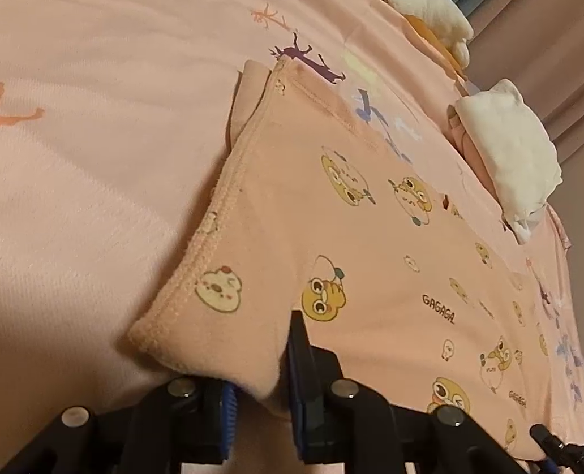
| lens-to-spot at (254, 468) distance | 8.8 cm |
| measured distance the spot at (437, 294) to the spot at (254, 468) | 15.2 cm |
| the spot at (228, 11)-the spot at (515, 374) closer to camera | The spot at (515, 374) |
